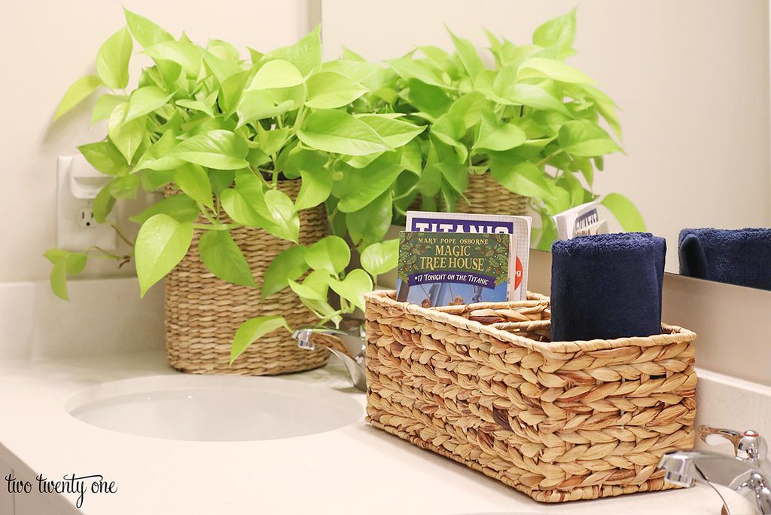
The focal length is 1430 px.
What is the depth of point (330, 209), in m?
1.955
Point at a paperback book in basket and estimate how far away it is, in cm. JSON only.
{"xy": [483, 228], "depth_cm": 162.5}
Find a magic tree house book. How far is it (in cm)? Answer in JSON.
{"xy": [455, 268], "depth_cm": 158.9}
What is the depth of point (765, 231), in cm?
145.5
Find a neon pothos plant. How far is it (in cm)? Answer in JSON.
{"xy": [246, 162], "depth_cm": 177.5}
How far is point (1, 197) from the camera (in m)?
2.010
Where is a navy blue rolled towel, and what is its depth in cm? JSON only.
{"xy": [607, 286], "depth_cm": 137.6}
